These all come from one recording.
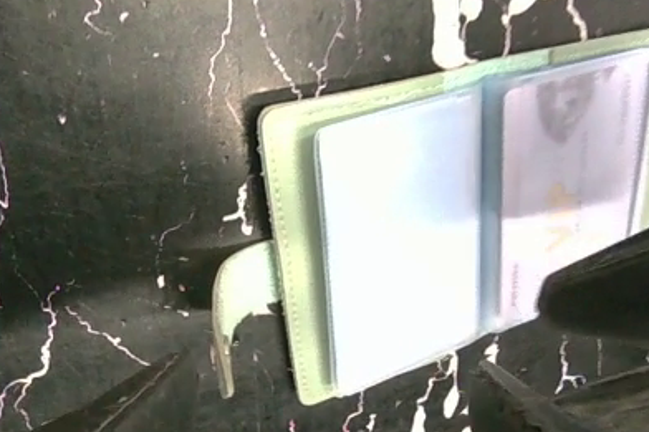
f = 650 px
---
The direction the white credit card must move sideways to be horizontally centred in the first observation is left.
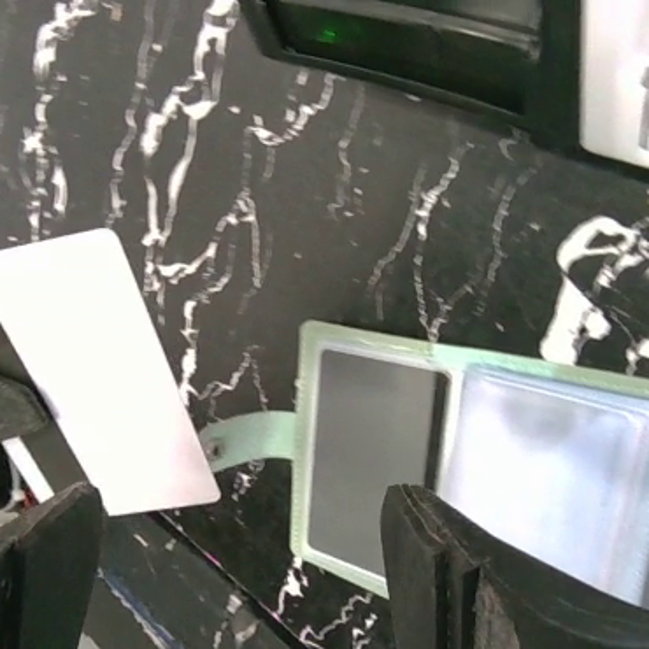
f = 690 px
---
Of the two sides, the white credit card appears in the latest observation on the left.
